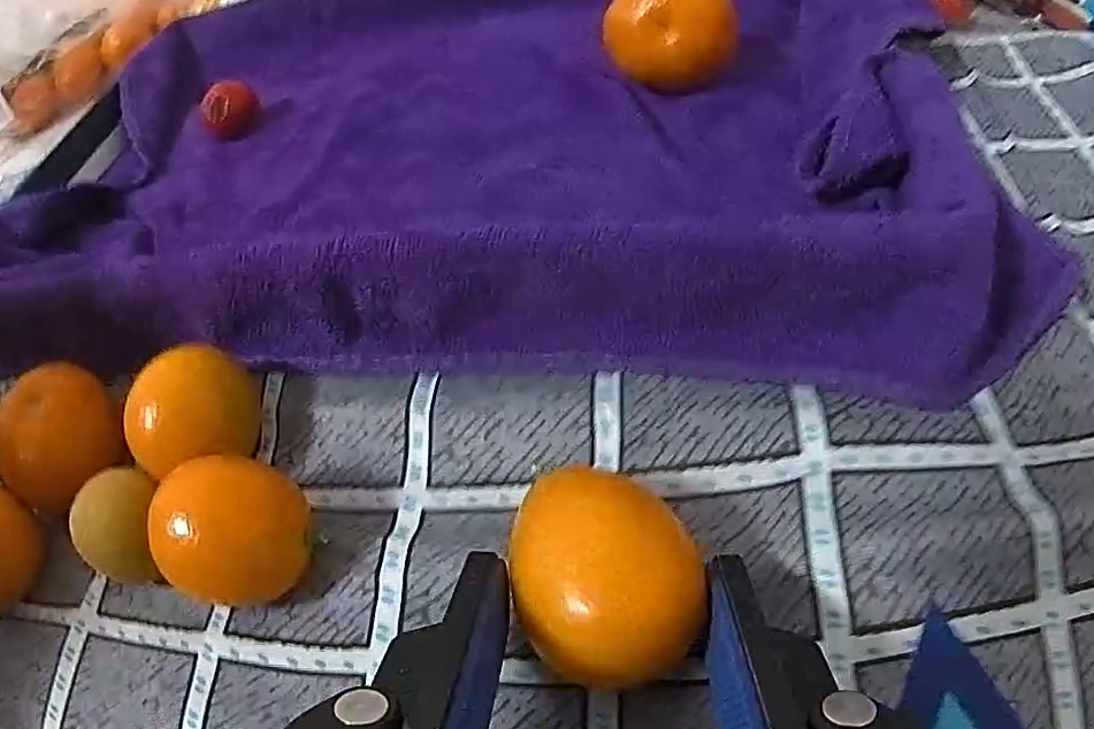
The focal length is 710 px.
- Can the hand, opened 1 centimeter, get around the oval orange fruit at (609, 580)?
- No.
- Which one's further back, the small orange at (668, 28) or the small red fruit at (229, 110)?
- The small red fruit.
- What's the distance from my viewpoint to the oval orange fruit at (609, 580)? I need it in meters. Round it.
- 0.10 meters.
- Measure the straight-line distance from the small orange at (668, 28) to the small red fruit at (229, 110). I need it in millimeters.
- 172 millimeters.
